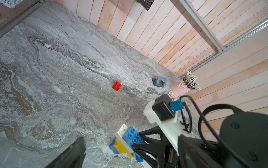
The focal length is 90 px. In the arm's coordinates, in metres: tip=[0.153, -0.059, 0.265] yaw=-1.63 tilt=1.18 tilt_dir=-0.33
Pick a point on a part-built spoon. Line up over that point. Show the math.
Part-built spoon: at (131, 135)
Where the gripper would land: (82, 152)
Offset right in the picture ≈ 0.076 m
Offset up in the picture ≈ 0.027 m
Picture right, in the arm's axes = (cos(yaw), sin(yaw)) = (cos(-1.63), sin(-1.63)) = (-0.059, -0.998)
Picture up, in the arm's axes = (-sin(yaw), cos(yaw)) = (0.998, -0.059)
Move = offset right × picture right + offset up × picture up = 0.076 × (-0.059, -0.998) + 0.027 × (0.998, -0.059) = (0.022, -0.077) m
Target = tip + move = (0.153, -0.059) + (0.022, -0.077) = (0.175, -0.136) m
Distance to move = √(0.022² + (-0.077)²) = 0.080 m
Lined up before moving (within 0.02 m)? 0.080 ≥ 0.02, so no
